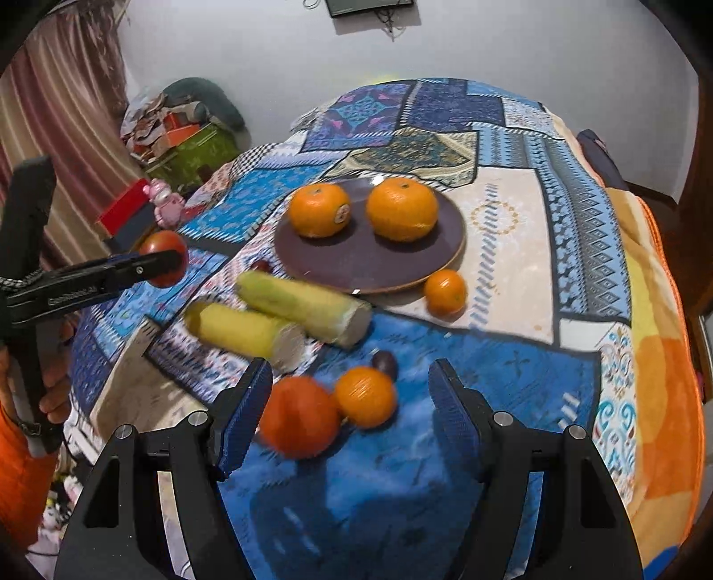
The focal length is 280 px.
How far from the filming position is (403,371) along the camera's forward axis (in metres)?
0.180

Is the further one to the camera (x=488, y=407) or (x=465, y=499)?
(x=465, y=499)

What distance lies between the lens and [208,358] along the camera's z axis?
0.669ft

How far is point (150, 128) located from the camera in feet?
3.662

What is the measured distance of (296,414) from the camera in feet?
0.432

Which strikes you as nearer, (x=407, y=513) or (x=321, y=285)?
(x=407, y=513)

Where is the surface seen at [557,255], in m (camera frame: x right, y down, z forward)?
(0.192, -0.038, 0.198)

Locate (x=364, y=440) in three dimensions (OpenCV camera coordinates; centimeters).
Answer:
(1.0, 8.7, 15.1)

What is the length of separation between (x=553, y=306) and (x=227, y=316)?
261mm

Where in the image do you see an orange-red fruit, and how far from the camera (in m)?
(300, 417), 0.131 m

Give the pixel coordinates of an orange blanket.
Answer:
[658,358]

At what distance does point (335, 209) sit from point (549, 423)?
0.251 metres

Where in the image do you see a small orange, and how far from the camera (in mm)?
(444, 292), 190 mm

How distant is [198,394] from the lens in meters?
0.174

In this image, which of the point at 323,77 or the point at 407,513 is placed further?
the point at 323,77

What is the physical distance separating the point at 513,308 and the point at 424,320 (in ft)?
0.245

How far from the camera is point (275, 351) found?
0.176 metres

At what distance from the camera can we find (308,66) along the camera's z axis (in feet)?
3.440

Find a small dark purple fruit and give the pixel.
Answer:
[385, 364]

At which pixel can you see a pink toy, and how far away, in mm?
(164, 202), 813 mm

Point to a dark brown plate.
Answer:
[370,260]

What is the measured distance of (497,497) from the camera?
44 millimetres

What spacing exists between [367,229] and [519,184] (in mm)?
204
